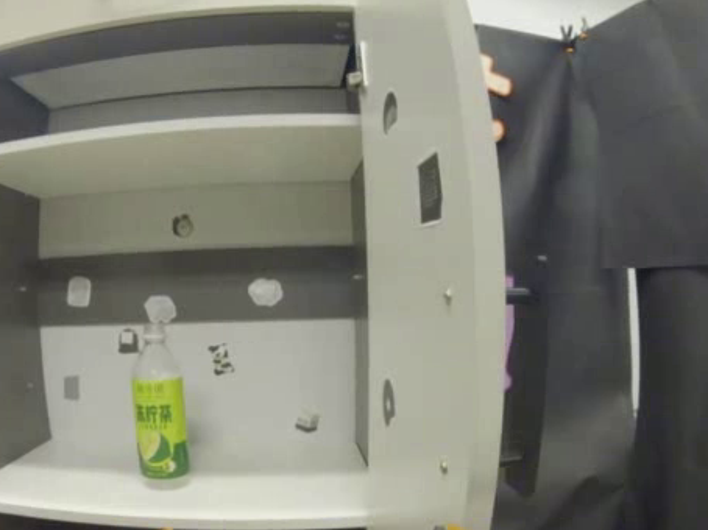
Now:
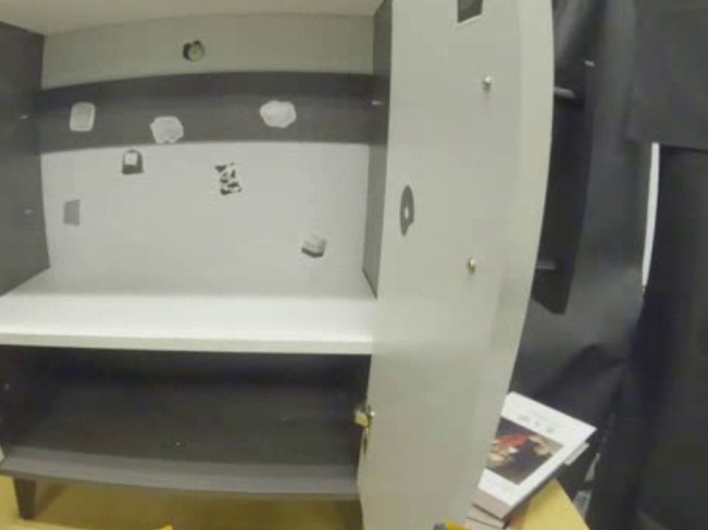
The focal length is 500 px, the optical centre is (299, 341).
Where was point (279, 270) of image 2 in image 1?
[274, 447]
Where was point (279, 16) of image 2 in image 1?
[262, 189]
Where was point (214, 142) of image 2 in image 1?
[206, 322]
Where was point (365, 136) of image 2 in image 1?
[349, 310]
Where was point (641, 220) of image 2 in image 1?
[625, 347]
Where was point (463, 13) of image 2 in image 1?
[425, 213]
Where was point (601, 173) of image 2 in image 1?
[580, 308]
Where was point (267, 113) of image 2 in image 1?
[255, 291]
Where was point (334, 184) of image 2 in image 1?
[322, 360]
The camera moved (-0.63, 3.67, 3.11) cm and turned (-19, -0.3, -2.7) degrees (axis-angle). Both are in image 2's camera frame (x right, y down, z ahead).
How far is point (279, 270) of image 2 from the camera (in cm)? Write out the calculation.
Match in image 1: (274, 447)
Lens distortion: too large to triangulate
Depth ≈ 70.4 cm
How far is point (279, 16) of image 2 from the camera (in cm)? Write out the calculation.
Match in image 1: (262, 189)
Lens distortion: too large to triangulate
Depth ≈ 53.9 cm
